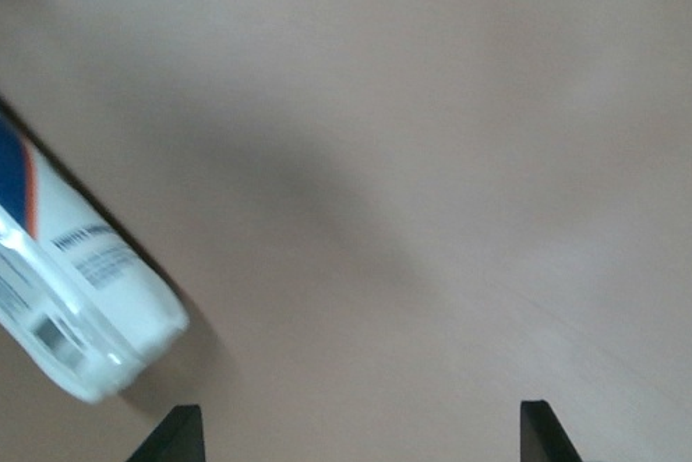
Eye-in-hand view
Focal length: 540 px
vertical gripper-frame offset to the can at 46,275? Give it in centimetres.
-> 1.5 centimeters up
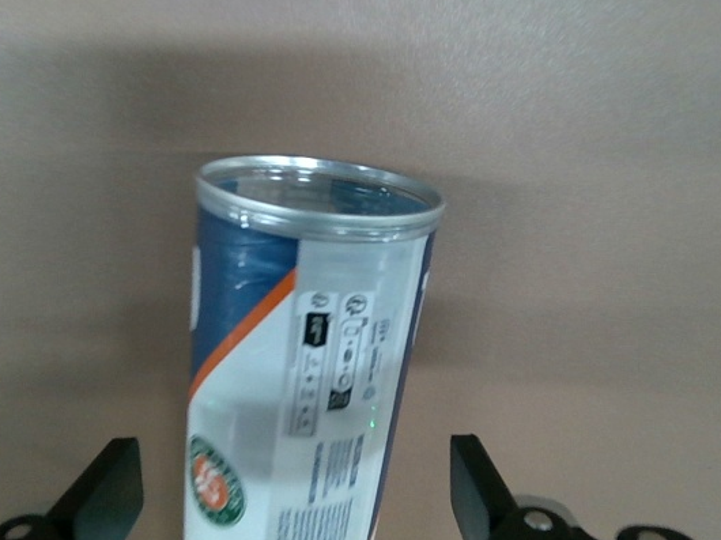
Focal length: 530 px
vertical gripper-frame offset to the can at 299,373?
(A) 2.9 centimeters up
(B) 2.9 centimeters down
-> A
